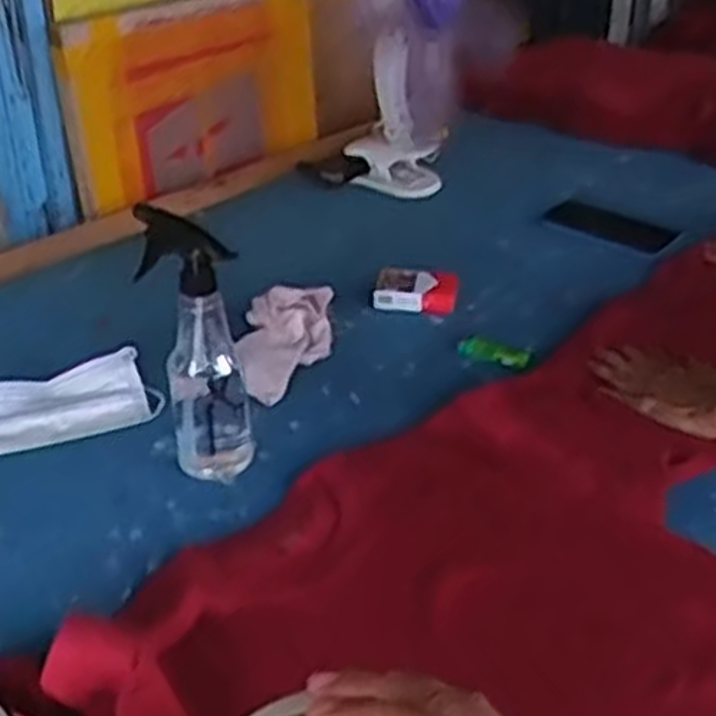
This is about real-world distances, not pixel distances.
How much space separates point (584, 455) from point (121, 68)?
883 millimetres

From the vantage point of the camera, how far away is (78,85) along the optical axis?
1.391 metres

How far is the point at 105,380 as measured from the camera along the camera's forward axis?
40.26 inches

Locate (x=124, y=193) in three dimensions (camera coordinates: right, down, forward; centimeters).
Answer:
(-33.7, -23.8, 148.8)

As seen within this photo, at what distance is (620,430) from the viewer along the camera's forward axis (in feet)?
3.052

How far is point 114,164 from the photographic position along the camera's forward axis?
146.5 centimetres

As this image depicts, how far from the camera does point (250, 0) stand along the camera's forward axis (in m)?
1.503

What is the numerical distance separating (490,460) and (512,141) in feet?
2.441

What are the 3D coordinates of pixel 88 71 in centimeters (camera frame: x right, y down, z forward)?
(-36.3, -38.6, 138.6)

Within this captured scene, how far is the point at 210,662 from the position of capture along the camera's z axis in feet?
2.342

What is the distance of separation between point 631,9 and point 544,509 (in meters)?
2.088

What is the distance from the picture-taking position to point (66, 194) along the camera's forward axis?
149.7 cm

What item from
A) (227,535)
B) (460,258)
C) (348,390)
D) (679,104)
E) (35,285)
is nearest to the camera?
(227,535)

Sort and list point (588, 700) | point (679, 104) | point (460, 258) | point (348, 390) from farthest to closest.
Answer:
point (679, 104)
point (460, 258)
point (348, 390)
point (588, 700)

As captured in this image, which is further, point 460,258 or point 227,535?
point 460,258

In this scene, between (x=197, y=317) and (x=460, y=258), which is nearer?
(x=197, y=317)

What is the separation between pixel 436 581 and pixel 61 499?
342 millimetres

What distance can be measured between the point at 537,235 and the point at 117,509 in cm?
69.3

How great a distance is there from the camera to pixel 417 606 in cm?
79.6

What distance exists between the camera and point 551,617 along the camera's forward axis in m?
0.781

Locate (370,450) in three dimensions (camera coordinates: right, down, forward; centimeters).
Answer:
(1.1, 8.5, 94.3)

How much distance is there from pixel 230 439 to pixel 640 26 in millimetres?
2119

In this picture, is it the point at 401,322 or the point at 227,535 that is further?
the point at 401,322
